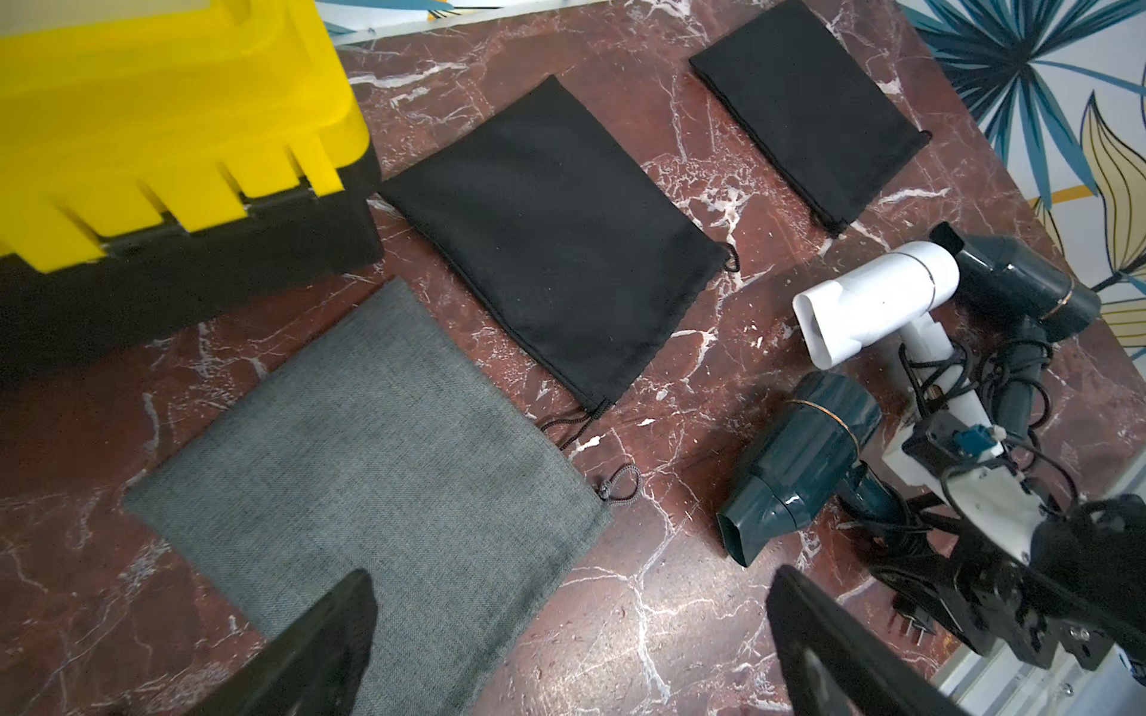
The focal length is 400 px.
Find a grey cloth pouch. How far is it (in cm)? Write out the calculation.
Pixel: (376, 463)
Opposite edges: (258, 387), (505, 655)
Size in the image = √((505 - 258)² + (655 - 387)²) = 364 px
True size ≈ 24.6 cm
Depth = focal length × true size / size in the image = 400 × 24.6 / 364 = 27.0 cm
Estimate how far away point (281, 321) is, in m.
0.301
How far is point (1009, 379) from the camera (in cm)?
40.7
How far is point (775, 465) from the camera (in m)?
0.302
